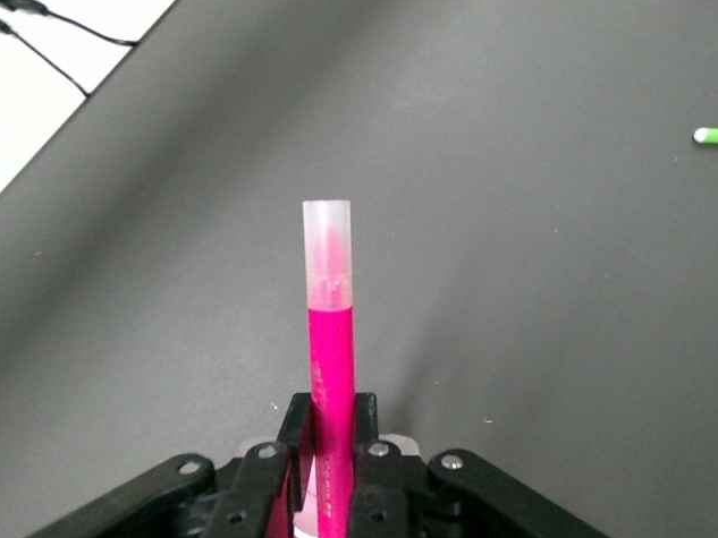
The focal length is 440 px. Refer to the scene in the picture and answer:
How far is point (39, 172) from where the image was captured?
1.556 feet

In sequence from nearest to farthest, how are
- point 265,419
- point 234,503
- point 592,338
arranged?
1. point 234,503
2. point 265,419
3. point 592,338

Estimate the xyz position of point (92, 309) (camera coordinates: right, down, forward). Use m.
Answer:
(-0.269, 0.041, 0.443)

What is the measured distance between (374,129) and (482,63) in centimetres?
15.8

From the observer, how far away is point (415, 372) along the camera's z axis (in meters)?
0.44

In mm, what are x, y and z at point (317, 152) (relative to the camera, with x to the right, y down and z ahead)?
(-47, -130, 490)

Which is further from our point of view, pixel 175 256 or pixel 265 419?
pixel 175 256

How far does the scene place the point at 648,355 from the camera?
451 millimetres

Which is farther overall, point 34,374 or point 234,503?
point 34,374

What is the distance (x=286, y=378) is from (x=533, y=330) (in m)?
0.26

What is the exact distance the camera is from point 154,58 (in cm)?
51.1

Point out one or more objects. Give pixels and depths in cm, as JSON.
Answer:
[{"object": "bright magenta-pink marker", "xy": [329, 369], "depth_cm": 14.2}]

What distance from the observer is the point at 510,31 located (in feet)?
1.75

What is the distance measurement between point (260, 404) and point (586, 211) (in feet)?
1.33

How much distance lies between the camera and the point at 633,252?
47.6 cm

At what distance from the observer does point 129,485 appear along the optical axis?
0.345ft

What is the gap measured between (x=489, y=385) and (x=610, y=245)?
20.7 centimetres

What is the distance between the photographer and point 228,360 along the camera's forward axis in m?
0.44
